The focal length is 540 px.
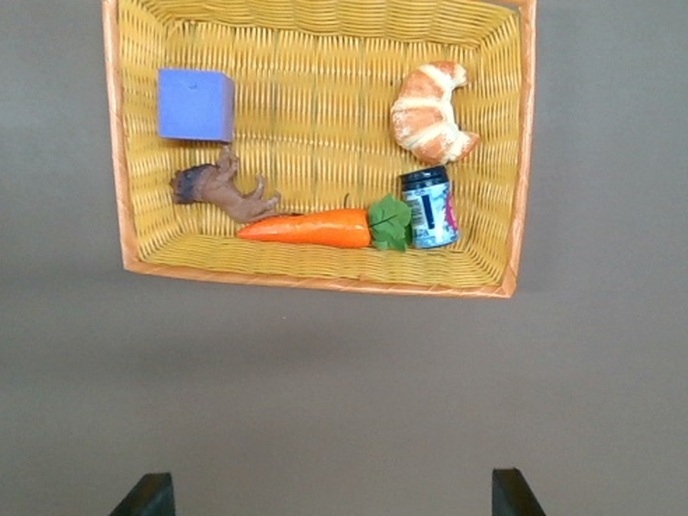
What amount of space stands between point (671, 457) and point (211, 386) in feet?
1.790

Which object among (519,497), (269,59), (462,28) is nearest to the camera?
(519,497)

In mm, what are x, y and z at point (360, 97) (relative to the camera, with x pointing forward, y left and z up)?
(565, -17, 165)

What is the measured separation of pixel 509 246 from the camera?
526mm

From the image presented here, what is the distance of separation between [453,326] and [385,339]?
0.255 ft

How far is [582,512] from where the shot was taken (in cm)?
62.2

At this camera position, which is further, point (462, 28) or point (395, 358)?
point (395, 358)

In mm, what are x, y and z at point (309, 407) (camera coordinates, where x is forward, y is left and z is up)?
(621, 39, -173)

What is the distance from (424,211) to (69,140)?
1.262ft

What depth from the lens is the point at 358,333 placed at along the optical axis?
0.605m

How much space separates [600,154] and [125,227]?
48.8 centimetres

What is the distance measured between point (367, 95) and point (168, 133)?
20.0 centimetres

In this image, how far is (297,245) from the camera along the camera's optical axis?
1.897ft

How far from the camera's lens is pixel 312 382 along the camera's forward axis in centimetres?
61.7

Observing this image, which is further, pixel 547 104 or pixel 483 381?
pixel 483 381

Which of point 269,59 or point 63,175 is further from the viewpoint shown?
point 63,175

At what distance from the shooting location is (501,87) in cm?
52.6

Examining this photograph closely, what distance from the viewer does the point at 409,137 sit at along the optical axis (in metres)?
0.531

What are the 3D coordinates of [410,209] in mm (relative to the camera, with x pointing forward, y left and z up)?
(541, -67, 48)

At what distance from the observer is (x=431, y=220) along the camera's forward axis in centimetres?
53.5

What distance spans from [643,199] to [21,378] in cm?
72.8

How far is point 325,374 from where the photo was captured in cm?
61.4

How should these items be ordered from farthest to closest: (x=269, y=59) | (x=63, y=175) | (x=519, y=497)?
1. (x=63, y=175)
2. (x=269, y=59)
3. (x=519, y=497)
